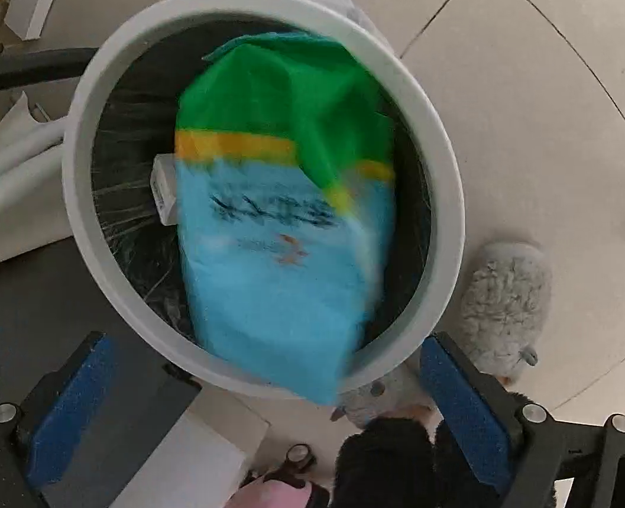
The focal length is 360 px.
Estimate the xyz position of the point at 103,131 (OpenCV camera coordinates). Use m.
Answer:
(-0.132, -0.078, 0.198)

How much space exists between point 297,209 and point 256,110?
49mm

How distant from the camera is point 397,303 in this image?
0.192 meters

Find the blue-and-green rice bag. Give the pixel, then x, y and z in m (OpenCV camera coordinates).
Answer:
[282,207], at (-0.014, -0.022, 0.168)

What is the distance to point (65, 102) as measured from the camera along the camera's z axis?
452 millimetres

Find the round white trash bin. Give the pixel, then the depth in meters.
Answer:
[81,207], 0.202 meters

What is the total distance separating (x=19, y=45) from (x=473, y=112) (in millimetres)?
737

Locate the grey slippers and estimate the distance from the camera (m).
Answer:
[504, 295], 0.396 m

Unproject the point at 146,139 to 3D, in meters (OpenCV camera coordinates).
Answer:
(-0.118, -0.081, 0.235)

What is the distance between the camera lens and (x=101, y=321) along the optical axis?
44.3 centimetres

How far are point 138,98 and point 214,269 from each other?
0.436 feet

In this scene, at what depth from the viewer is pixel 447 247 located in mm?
156

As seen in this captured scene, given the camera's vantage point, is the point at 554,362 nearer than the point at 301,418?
Yes

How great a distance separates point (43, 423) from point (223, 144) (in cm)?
13.9

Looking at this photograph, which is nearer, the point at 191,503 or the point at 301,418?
the point at 191,503

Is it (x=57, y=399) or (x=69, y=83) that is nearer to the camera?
(x=57, y=399)

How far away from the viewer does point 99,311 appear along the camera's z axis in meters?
0.446

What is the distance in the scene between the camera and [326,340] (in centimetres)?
17.1

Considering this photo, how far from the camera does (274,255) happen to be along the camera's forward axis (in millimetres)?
172

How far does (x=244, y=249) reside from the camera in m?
0.171
